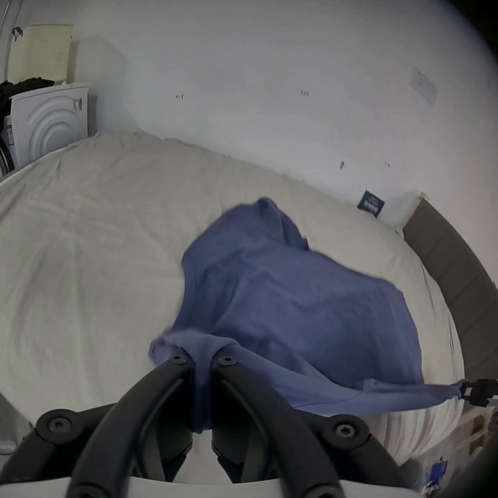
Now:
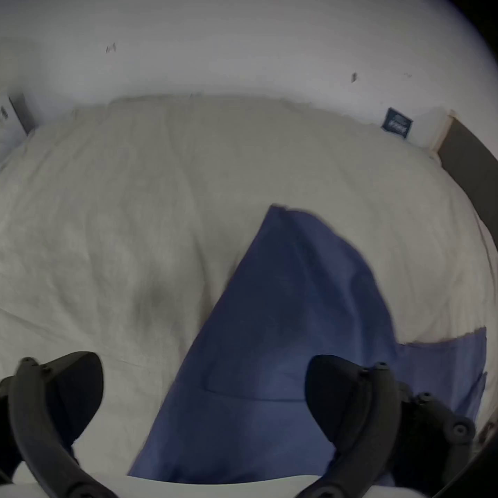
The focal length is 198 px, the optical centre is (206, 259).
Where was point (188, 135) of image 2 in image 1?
[220, 180]
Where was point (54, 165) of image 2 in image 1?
[131, 164]
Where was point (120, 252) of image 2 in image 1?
[183, 216]
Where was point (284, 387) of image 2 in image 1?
[253, 274]
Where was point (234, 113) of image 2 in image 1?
[248, 175]
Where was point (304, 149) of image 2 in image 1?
[283, 204]
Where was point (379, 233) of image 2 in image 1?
[315, 248]
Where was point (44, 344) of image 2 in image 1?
[126, 240]
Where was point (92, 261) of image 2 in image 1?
[166, 215]
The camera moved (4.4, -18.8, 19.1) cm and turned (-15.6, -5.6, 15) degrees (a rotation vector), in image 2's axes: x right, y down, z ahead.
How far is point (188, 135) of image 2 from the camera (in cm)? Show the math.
In image 1: (220, 180)
Lens distortion: too large to triangulate
Depth by eye ≈ 32.9 cm
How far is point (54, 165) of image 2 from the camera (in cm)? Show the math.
In image 1: (131, 164)
Lens distortion: too large to triangulate
Depth by eye ≈ 32.0 cm
